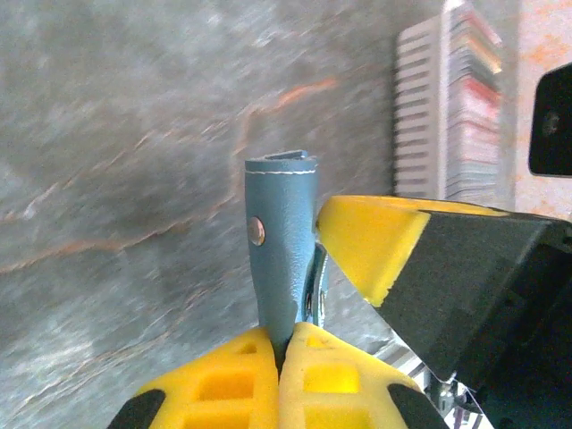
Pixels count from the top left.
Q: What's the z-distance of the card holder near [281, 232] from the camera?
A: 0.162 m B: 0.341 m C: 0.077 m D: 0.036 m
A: C
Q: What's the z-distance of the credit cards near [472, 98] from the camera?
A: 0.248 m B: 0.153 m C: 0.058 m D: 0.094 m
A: A
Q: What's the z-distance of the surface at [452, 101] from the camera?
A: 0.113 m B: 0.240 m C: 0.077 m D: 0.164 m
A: B
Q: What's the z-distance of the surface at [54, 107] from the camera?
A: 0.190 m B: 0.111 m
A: B
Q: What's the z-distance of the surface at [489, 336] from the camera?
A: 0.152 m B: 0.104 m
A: B
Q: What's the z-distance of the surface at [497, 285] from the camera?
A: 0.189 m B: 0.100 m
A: B
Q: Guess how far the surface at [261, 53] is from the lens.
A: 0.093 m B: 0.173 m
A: B
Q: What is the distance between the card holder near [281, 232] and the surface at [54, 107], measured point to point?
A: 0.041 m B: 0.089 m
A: B
